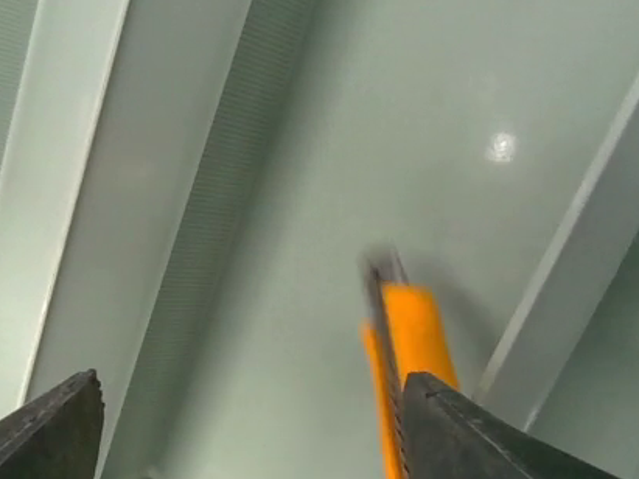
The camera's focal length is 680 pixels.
Question: Is distance camera to the spot at (142, 190) smaller than 100mm?
Answer: No

Question: I'd like the distance from the camera to the spot at (22, 353). In millimetres, please.
Answer: 327

Question: Tell which is farther away: the spot at (176, 185) or the spot at (417, 423).
Answer: spot at (176, 185)

Question: Camera-to-spot at (380, 30) range? In millimetres, please.
Answer: 266

Question: how far between the spot at (176, 185) and the spot at (289, 39)
In millimetres, please.
Answer: 87

Question: Estimate the distance between the camera and the spot at (289, 39). In millimetres, please.
Answer: 282

Question: From this vantage point, how far off is the spot at (425, 246)? In millimetres, please.
Answer: 244

